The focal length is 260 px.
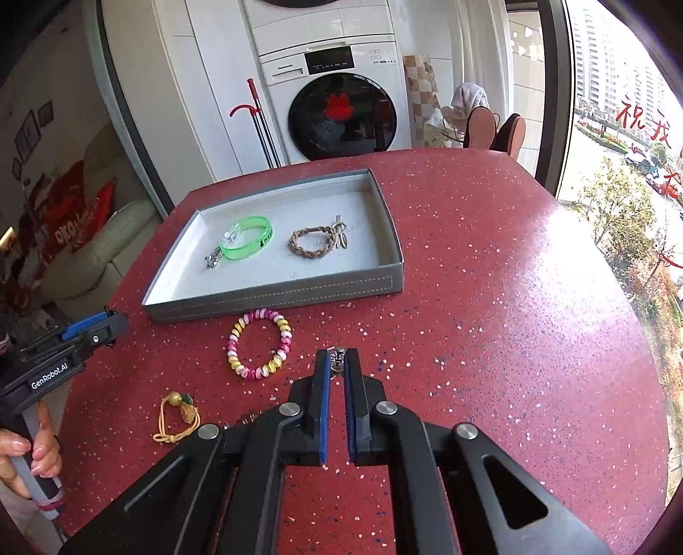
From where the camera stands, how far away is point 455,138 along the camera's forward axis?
768 millimetres

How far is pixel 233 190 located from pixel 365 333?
43.3 cm

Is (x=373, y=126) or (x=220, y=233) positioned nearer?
(x=220, y=233)

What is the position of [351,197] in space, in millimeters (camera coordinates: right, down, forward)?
(24, -135, 360)

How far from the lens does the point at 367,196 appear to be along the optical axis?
1.169 ft

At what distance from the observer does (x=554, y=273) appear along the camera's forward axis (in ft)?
0.695

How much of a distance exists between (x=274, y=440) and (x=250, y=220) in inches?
13.36

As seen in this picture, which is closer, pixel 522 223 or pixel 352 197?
pixel 522 223

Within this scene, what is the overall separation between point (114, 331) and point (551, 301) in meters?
0.402

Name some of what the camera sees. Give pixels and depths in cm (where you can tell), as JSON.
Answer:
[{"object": "yellow cord bracelet", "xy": [179, 416]}, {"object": "speckled red table", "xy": [491, 299], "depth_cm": 21.2}]

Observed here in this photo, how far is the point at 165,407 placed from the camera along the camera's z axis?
0.196 m

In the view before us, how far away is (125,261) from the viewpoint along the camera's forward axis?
85.2 centimetres

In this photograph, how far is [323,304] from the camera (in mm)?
246

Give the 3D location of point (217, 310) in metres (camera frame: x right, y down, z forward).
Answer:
(-0.118, 0.019, 0.249)

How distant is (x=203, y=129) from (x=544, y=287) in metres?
1.176

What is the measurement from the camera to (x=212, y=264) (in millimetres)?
314

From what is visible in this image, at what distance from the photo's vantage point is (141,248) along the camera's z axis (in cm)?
95.6

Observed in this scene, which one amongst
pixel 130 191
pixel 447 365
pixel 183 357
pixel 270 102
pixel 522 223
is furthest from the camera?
pixel 130 191
